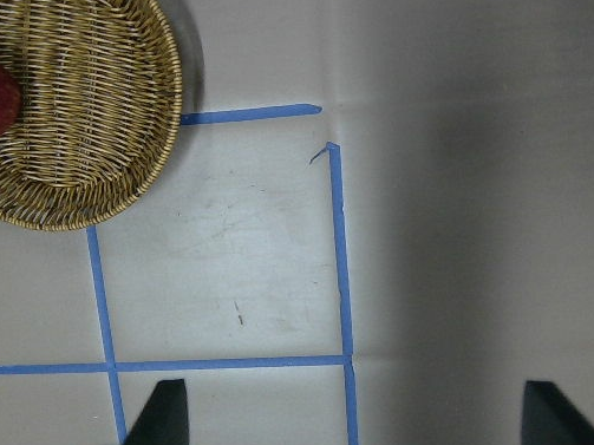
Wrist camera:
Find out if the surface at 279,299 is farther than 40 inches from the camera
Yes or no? No
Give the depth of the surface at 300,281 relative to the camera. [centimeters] 51.2 centimeters
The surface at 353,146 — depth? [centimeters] 47.8 centimeters
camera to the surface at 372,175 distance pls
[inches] 19.0 inches
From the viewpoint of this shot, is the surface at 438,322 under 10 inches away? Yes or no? No
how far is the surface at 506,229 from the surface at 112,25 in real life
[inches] 15.1 inches
